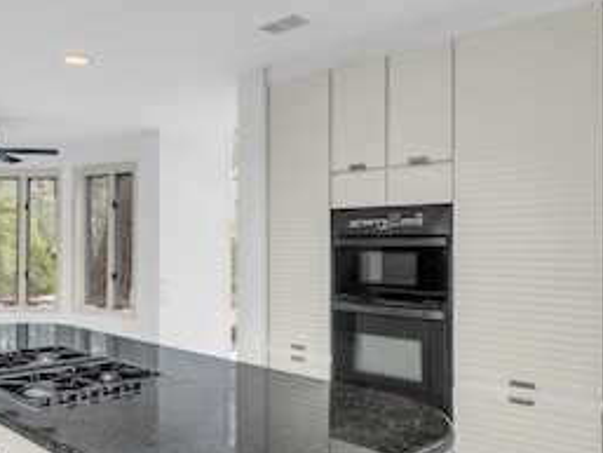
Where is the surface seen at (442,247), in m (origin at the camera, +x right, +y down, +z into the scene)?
(0.64, 0.10, 3.31)

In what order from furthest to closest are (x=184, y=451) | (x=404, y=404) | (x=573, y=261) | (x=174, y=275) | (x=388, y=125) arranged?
(x=174, y=275) > (x=388, y=125) > (x=573, y=261) > (x=404, y=404) > (x=184, y=451)

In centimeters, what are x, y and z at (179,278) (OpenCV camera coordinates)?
(-124, 52, 657)

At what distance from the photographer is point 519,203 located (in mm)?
3101

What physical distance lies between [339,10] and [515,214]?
1.20m

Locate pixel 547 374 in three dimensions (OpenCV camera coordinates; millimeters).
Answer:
(1008, 625, 3026)

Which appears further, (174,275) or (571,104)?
(174,275)

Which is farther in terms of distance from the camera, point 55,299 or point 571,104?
point 55,299

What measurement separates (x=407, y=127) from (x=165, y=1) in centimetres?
134

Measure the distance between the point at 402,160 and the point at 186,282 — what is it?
3676 mm

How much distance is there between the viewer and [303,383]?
2198 mm

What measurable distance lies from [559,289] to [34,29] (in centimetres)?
270

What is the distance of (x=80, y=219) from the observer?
23.4 ft

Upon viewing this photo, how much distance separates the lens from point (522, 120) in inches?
122

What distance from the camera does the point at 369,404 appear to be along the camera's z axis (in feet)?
6.47

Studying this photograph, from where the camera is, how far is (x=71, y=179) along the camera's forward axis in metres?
7.10

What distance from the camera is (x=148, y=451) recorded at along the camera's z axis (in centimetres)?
143

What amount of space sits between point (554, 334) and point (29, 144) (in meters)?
5.75

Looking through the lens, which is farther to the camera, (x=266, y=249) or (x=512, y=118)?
(x=266, y=249)

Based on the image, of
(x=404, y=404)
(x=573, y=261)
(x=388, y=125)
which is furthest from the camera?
(x=388, y=125)

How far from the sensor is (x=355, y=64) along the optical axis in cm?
367

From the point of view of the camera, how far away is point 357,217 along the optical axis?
11.8 ft

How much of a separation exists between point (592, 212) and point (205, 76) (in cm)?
243
